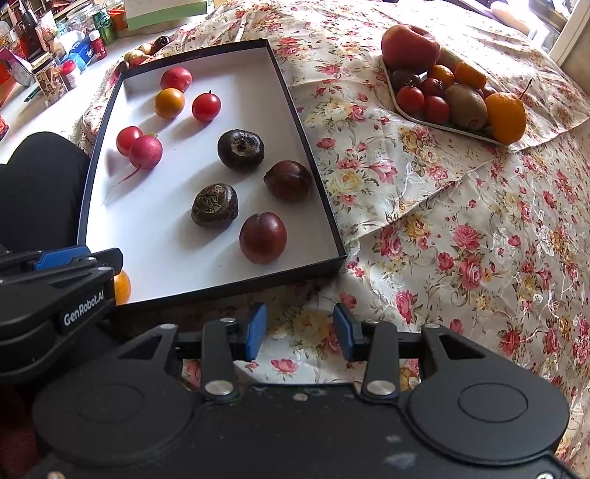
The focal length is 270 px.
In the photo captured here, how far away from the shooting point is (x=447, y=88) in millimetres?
268

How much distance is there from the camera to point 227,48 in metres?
0.30

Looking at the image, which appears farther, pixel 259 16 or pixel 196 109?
pixel 259 16

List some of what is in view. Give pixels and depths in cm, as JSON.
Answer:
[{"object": "flowered cloth", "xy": [461, 240], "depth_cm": 22.5}]

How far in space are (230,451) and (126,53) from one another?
0.75 metres

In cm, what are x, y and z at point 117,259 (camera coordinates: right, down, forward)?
(-12.7, 1.1, 15.9)

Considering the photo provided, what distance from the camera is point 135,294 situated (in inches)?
8.07

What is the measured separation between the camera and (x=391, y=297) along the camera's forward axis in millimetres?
207

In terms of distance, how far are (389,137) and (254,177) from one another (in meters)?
0.14

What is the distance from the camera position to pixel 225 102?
0.29 metres

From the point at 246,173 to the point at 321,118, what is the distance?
9.6 centimetres

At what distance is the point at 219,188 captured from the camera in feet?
0.74

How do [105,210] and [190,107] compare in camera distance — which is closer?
[105,210]

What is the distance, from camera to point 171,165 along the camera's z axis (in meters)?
0.26

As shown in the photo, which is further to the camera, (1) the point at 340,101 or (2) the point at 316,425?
(1) the point at 340,101

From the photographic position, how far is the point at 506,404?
4.1 cm

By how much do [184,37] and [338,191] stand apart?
0.49 meters

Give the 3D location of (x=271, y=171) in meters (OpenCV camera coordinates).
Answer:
(-0.026, -0.062, 0.233)
